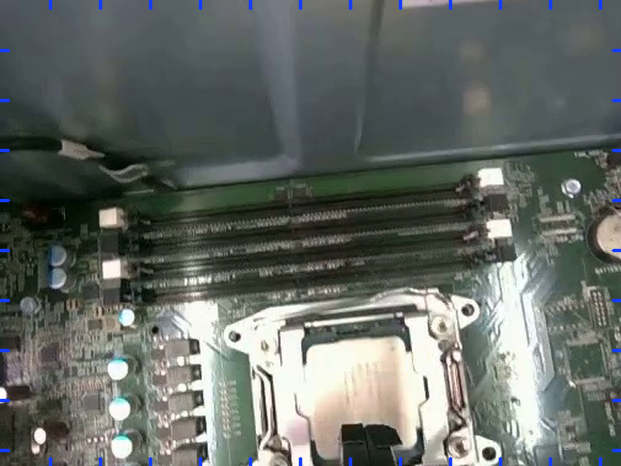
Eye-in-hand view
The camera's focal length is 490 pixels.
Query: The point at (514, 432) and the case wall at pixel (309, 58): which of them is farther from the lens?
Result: The point at (514, 432)
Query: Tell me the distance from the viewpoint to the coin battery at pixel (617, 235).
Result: ~19.3 cm
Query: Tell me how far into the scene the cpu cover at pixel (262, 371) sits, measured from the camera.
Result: ~18.8 cm
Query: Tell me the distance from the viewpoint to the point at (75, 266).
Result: ~20.3 cm
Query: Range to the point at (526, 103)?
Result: ~16.3 cm
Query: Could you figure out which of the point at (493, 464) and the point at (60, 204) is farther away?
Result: The point at (60, 204)
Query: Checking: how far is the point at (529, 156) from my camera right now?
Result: ~20.7 cm
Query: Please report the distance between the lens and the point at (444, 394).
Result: ~18.2 cm
